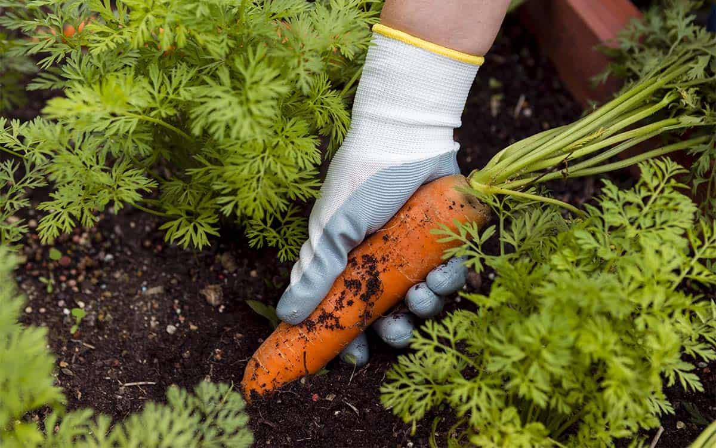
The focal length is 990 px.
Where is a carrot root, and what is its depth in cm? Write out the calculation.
Pixel: (366, 284)
Edge pixels: (247, 398), (466, 186)
Span in pixels = sqrt((466 - 247)^2 + (398 - 186)^2) = 305 px
Physical span: about 20.7 cm
Depth = focal length * physical span / span in pixels = 990 * 20.7 / 305 = 67.2 cm
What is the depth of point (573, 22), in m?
0.84
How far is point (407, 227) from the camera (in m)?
0.67
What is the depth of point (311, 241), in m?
0.66
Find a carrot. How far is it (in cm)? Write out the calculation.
Pixel: (452, 206)
Edge pixels: (244, 371), (685, 70)
Span in pixels = sqrt((685 - 244)^2 + (371 - 70)^2) = 534 px
Physical span: about 36.0 cm
Depth = focal length * physical span / span in pixels = 990 * 36.0 / 534 = 66.7 cm
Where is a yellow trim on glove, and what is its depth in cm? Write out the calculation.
Pixel: (426, 45)
Edge pixels: (373, 26), (483, 62)
Span in pixels = sqrt((483 - 373)^2 + (62 - 26)^2) = 116 px
Physical span: about 7.5 cm
Depth = focal length * physical span / span in pixels = 990 * 7.5 / 116 = 64.0 cm
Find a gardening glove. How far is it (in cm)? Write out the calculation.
Pixel: (385, 174)
Edge pixels: (345, 358), (428, 42)
Span in pixels = sqrt((428 - 345)^2 + (358 - 42)^2) = 327 px
Physical span: about 21.4 cm
Depth = focal length * physical span / span in pixels = 990 * 21.4 / 327 = 64.8 cm
